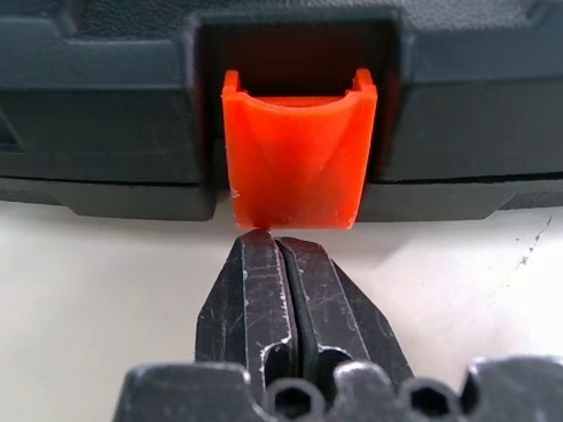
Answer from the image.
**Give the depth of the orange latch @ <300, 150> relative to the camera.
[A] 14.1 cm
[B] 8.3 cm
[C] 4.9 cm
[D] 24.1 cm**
[B] 8.3 cm

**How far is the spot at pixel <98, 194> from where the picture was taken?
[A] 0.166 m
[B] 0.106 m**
[B] 0.106 m

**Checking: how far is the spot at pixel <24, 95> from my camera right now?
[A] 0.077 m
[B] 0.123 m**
[A] 0.077 m

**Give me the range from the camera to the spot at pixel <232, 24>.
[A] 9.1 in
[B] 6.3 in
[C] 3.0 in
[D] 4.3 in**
[C] 3.0 in

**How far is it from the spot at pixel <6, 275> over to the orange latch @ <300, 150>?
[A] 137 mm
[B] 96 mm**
[B] 96 mm

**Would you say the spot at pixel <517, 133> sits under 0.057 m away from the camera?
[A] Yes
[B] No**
[B] No

